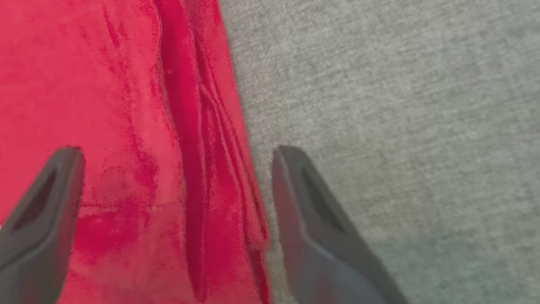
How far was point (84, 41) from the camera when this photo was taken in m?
0.12

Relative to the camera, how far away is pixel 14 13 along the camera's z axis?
0.417ft

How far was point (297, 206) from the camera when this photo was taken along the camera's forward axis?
9.2cm

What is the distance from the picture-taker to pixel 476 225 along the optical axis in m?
0.11

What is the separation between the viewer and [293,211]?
92mm

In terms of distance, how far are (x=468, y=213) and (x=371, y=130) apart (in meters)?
0.03

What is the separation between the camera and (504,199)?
0.368 ft

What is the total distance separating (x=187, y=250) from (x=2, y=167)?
0.06 m

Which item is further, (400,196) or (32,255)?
(400,196)

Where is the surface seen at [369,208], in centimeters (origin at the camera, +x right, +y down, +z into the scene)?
(2.1, 1.2, 11.6)

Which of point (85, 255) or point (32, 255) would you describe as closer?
point (32, 255)

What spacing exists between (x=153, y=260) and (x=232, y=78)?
0.05 m

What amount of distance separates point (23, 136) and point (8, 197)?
16 mm

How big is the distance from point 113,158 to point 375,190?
59mm

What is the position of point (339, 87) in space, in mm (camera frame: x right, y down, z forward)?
(15, -15, 120)

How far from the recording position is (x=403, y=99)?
11.7cm

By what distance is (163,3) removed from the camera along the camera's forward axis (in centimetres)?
11.5

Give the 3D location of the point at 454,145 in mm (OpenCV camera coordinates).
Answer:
(38, -2, 115)

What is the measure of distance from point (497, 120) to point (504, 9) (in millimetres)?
24

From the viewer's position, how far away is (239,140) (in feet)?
0.39
